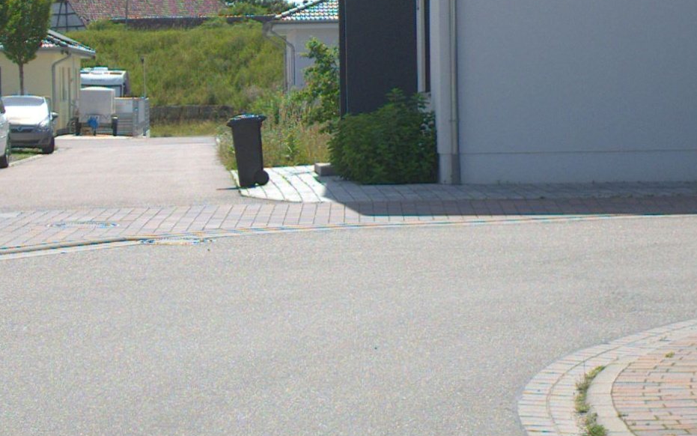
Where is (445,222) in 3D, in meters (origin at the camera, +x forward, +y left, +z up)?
(27.07, -1.01, -0.05)

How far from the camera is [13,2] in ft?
204

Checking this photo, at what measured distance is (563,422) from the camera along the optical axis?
40.2 feet

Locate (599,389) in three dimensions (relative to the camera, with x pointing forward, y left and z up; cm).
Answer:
(1357, -131, -89)

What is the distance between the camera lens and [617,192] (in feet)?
101

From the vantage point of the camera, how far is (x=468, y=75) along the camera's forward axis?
1298 inches

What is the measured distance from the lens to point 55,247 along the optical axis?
78.1 feet

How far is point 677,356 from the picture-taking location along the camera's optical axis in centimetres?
1516

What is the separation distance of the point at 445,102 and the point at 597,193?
3695mm

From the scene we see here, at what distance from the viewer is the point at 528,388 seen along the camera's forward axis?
13648mm

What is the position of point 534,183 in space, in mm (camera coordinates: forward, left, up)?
(32965, -2373, 438)

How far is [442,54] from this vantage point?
118ft

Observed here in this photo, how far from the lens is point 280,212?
28.3 m
